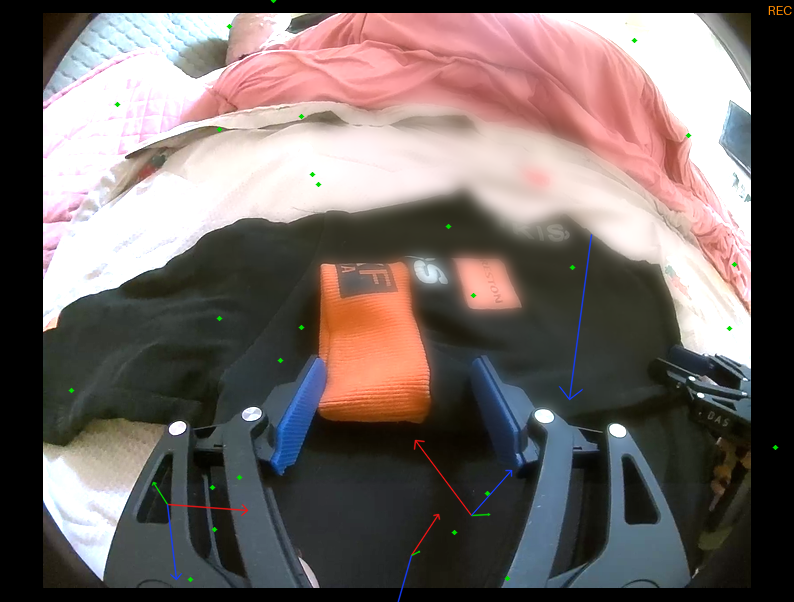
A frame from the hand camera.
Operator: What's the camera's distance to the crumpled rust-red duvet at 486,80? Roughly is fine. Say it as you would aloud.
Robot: Thirty-eight centimetres.
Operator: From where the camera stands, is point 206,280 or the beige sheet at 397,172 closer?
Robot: Point 206,280.
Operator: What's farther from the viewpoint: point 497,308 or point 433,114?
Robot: Point 433,114.
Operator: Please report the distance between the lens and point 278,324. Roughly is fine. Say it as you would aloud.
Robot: Thirteen centimetres.
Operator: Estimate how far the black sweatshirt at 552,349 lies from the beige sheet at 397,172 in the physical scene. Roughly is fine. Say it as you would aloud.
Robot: Twenty-three centimetres.
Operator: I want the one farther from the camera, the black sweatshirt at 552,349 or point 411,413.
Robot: The black sweatshirt at 552,349.
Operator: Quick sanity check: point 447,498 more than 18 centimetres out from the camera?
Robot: No.
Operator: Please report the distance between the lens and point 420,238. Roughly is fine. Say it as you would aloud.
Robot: Twenty centimetres.
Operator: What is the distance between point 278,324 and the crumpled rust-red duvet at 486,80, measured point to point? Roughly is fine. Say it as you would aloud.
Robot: Fifty-five centimetres.
